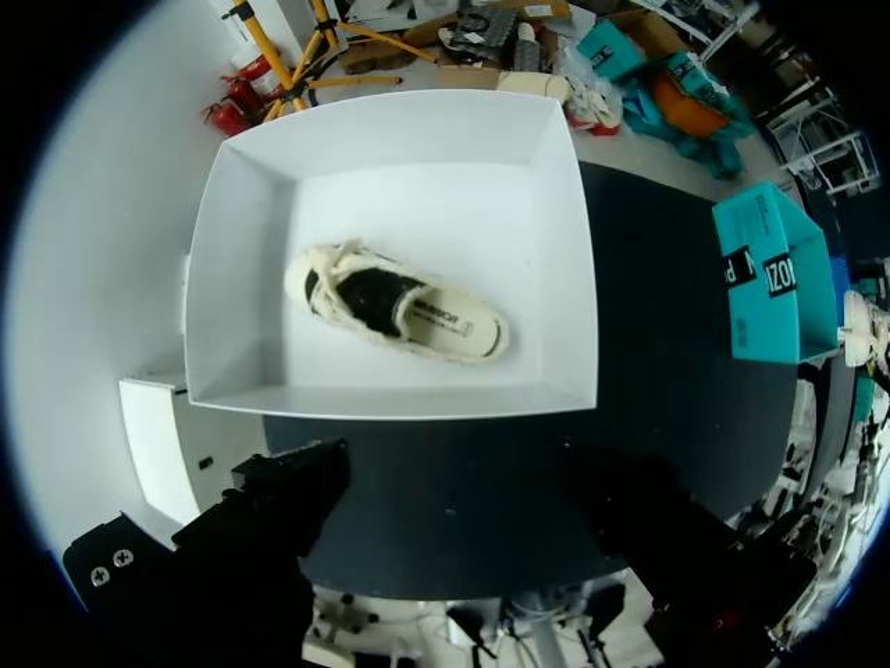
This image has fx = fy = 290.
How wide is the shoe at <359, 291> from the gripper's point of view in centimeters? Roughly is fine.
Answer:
8 centimetres
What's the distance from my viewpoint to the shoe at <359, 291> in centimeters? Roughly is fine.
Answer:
28 centimetres
